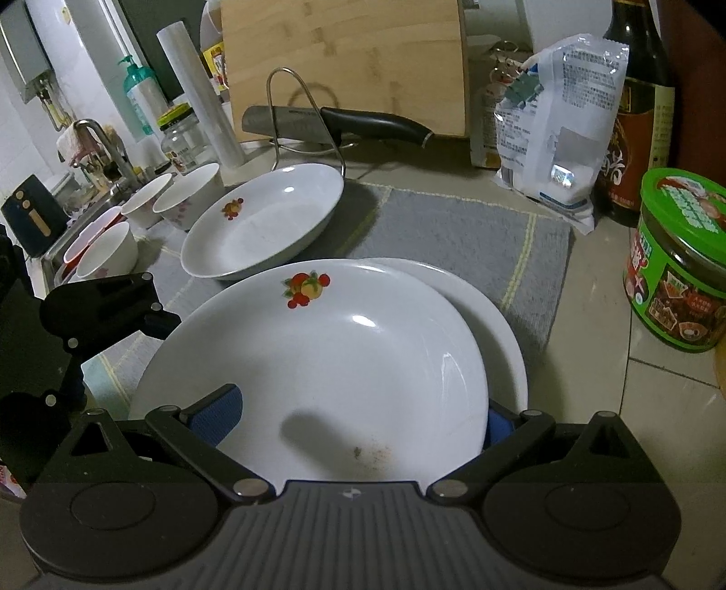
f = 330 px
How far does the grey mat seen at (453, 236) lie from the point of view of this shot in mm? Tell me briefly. 256 mm or so.
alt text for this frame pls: A gripper holds a white dish with a fruit design over a kitchen counter with bowls, a knife and jars.
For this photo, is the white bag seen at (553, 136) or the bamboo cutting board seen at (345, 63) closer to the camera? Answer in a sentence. I'd say the white bag.
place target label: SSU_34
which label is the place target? The place target label is SSU_34.
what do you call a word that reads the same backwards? It's called a palindrome.
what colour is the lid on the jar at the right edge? bright green
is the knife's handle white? No, the knife's handle is black.
